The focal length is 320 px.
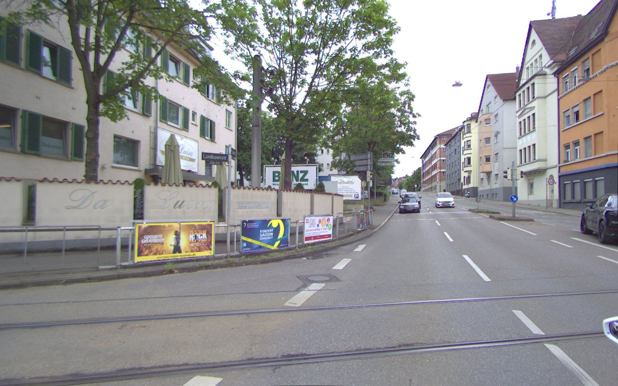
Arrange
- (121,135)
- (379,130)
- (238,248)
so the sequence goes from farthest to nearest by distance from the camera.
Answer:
1. (379,130)
2. (121,135)
3. (238,248)

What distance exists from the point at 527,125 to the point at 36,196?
1711 inches

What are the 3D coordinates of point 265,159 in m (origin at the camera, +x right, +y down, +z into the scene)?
(-4.41, -3.35, 30.45)

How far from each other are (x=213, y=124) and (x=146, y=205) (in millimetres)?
16098

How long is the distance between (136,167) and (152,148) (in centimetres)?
162

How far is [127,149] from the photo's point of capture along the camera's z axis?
16940 mm

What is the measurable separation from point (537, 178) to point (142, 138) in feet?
130

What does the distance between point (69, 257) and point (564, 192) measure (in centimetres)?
3881

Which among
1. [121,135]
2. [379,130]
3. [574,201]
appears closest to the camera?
[121,135]

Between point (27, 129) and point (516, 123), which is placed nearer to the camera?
point (27, 129)

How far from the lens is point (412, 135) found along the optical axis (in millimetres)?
29103

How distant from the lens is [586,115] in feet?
90.2

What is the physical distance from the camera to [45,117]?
12477 mm

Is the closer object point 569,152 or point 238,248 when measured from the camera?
point 238,248

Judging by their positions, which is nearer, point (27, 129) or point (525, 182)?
point (27, 129)

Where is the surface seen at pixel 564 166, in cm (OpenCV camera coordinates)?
(2467, -270, 3089)

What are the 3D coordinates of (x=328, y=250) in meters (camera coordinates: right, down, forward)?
(0.56, 1.76, 10.53)

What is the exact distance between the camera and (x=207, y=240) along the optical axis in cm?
823

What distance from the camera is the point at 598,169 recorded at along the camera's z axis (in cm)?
2599

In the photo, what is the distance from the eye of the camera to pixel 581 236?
38.0 feet

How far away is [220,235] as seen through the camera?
11.3 metres

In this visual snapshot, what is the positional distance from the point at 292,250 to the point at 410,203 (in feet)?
65.9

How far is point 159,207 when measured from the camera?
10.1 m
